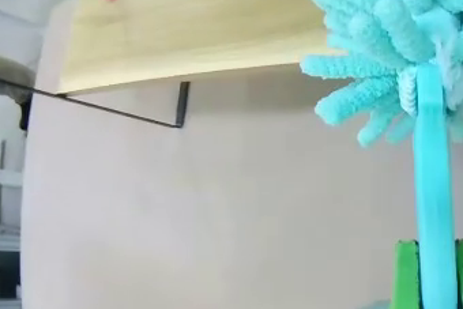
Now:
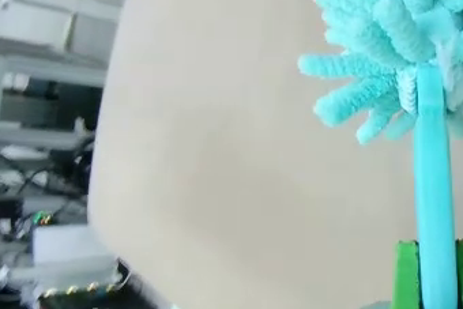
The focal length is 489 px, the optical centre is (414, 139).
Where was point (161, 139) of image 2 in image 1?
[68, 269]
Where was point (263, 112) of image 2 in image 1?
[132, 228]
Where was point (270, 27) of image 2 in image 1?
[126, 160]
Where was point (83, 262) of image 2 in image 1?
out of view
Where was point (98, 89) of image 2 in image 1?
hidden
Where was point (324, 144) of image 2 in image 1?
[175, 242]
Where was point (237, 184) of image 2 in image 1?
[125, 290]
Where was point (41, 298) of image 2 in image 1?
out of view
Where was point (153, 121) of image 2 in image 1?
[60, 256]
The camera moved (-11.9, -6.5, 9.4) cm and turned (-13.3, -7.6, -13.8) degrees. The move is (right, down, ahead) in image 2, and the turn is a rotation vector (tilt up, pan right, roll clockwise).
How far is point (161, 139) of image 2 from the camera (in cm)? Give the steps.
In image 1: (68, 269)
Lens distortion: too large to triangulate
Depth by eye ~ 52.1 cm
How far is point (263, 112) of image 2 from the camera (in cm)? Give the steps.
In image 1: (132, 228)
Lens distortion: too large to triangulate
Depth by eye ~ 45.0 cm
